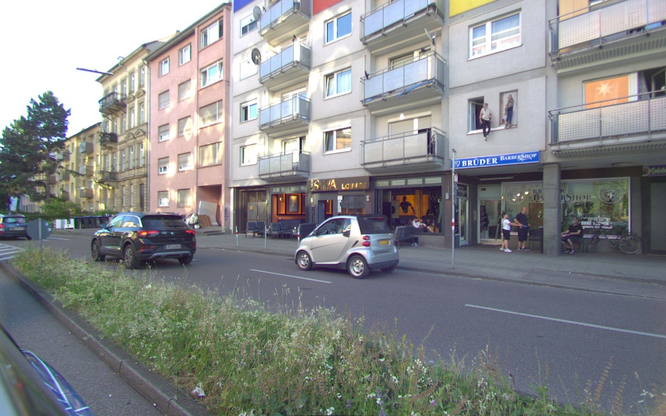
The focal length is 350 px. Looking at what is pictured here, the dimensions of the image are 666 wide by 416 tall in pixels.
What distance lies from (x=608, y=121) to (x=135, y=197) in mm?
36067

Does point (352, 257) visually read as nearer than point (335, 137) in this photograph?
Yes

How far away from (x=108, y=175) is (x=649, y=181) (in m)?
42.7

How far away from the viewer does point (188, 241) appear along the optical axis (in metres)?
9.34

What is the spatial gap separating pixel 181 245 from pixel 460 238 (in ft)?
36.6

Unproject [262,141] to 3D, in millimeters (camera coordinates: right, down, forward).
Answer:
(-4053, -3941, 21424)

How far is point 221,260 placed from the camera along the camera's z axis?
1158 centimetres

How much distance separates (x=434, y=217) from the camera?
1767cm

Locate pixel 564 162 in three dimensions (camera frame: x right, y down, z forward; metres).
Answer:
(8.10, -1.47, 11.84)

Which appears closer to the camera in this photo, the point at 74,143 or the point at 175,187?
the point at 175,187

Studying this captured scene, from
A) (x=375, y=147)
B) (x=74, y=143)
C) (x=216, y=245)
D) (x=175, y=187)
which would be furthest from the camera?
(x=74, y=143)

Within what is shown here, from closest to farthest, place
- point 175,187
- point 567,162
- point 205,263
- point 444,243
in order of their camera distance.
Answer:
point 205,263, point 567,162, point 444,243, point 175,187

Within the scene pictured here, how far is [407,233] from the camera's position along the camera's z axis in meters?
8.57

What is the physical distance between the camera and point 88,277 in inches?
239

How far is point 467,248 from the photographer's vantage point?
14.5 m

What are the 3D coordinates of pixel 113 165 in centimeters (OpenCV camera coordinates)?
(-2418, -458, 3913)

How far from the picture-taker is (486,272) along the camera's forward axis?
8.99m

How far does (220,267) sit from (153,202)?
25.1 meters

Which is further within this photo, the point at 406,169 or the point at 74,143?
the point at 74,143

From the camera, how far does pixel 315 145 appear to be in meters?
18.5

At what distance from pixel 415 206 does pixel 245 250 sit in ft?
33.9

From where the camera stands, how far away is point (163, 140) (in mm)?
30972

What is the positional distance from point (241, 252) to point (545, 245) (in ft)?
37.8
